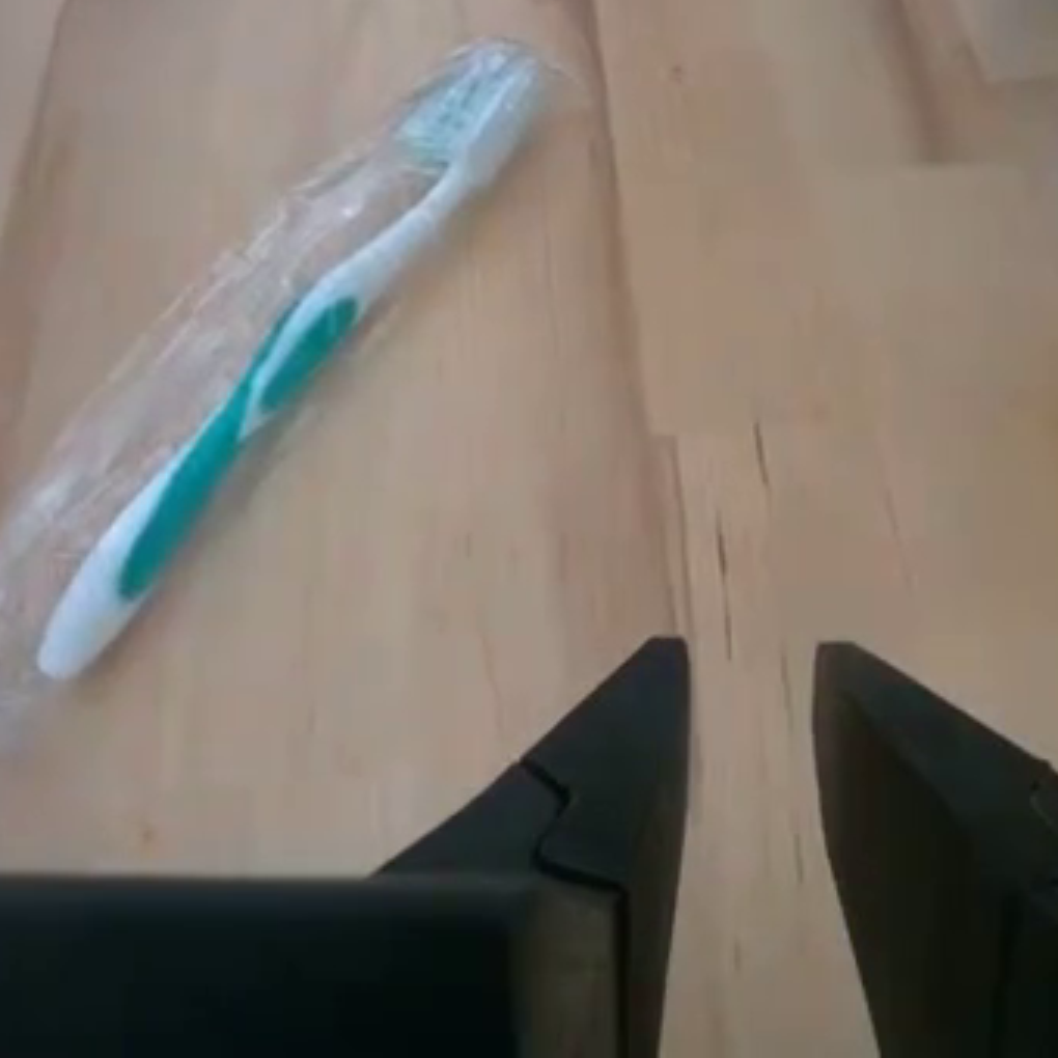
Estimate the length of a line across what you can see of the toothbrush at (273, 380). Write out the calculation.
Real size ≈ 16.4 cm
Edges: (52, 676), (521, 51)
Size in the image = √((521 − 52)² + (676 − 51)²) = 781 px
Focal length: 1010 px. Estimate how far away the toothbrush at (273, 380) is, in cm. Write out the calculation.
Distance = focal length × real size / size in the image = 1010 × 16.4 / 781 = 21.2 cm
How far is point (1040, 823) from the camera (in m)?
0.066
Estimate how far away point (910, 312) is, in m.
0.211
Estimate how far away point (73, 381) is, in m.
0.205
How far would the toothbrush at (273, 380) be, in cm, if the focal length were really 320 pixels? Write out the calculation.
Distance = focal length × real size / size in the image = 320 × 16.4 / 781 = 6.7 cm
